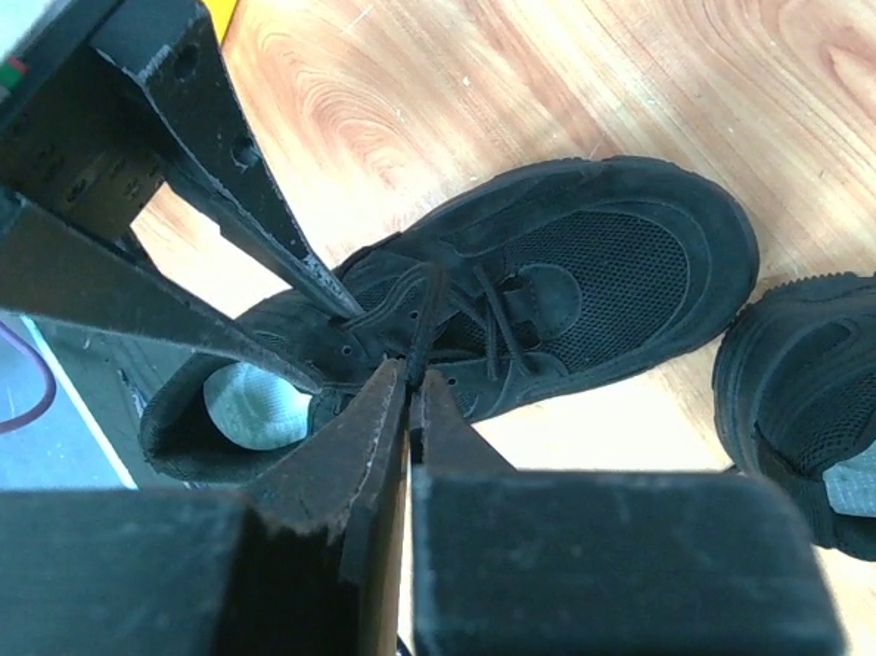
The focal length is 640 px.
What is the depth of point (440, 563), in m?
0.031
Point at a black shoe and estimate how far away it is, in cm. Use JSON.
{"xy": [593, 254], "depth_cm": 23.3}
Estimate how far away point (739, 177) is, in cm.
26.7
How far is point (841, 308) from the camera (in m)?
0.223
